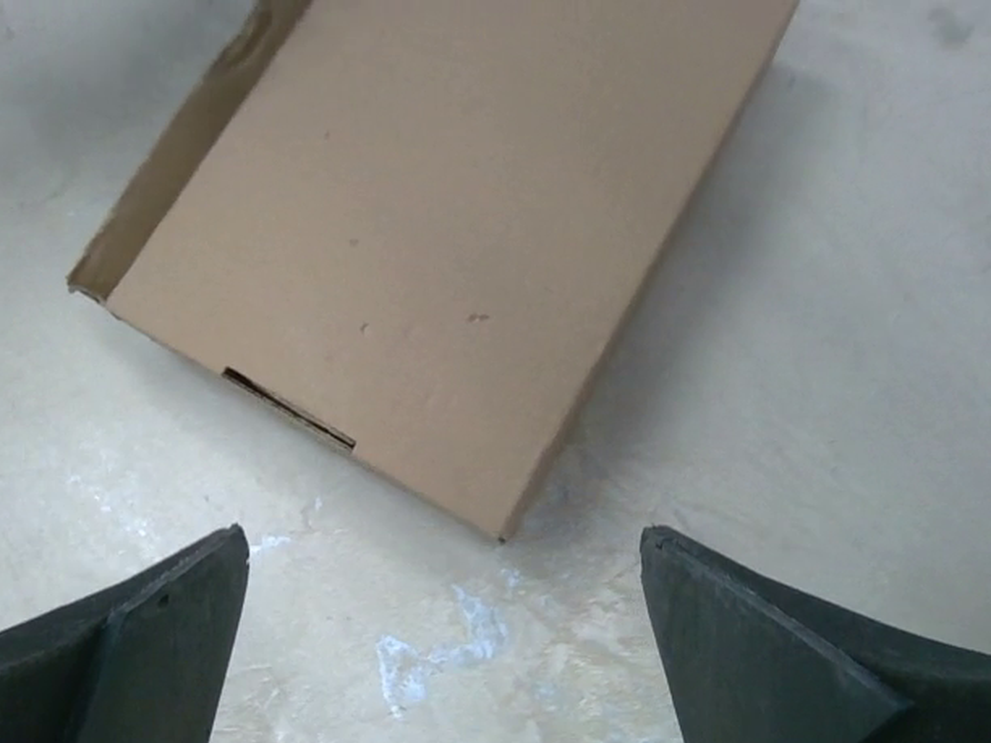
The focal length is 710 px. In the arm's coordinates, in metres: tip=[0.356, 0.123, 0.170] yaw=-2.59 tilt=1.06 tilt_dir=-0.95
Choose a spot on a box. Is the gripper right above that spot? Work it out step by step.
Box: pixel (381, 238)
Going straight down, the gripper lands at: (488, 547)
Error right in the picture ~ -0.037 m
Error up in the picture ~ 0.114 m
Picture right, in the arm's axes = (cos(yaw), sin(yaw)) = (cos(-2.59), sin(-2.59)) = (-0.852, -0.524)
Picture up, in the arm's axes = (-sin(yaw), cos(yaw)) = (0.524, -0.852)
Move = error right * picture right + error up * picture up = -0.037 * (-0.852, -0.524) + 0.114 * (0.524, -0.852) = (0.091, -0.078) m
New position = tip + move = (0.356, 0.123) + (0.091, -0.078) = (0.447, 0.045) m
Length of the move = sqrt(0.091**2 + (-0.078)**2) = 0.120 m
Lined up (within 0.02 m)? 0.120 >= 0.02, so no
